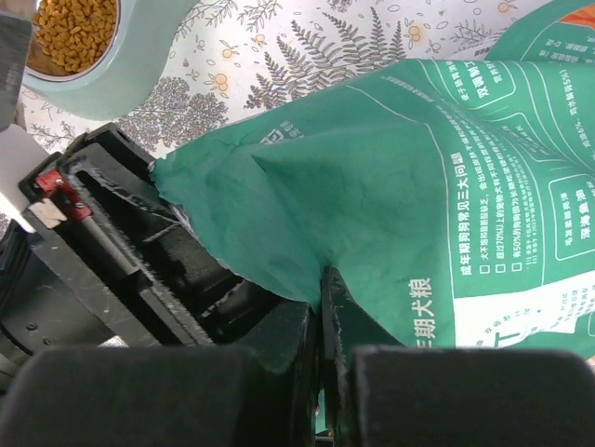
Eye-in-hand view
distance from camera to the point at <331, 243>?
It's roughly 14.6 centimeters from the lens.
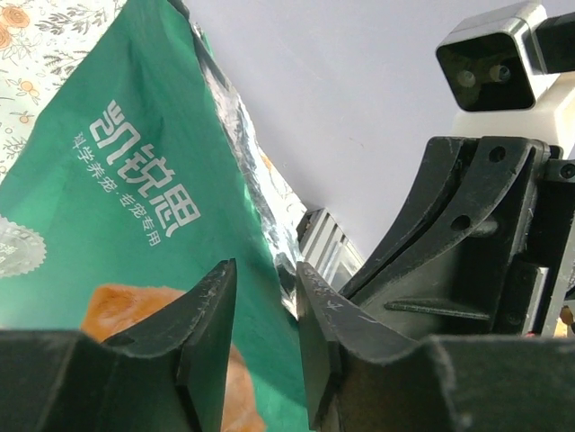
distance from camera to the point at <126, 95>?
It's roughly 15.0 centimeters from the lens.
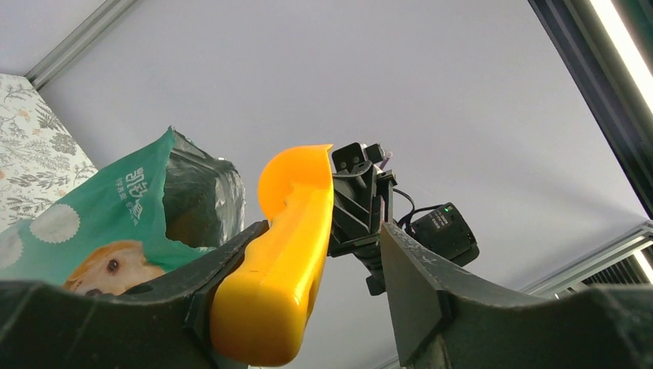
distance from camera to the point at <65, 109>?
It's roughly 76.0 centimeters from the lens.
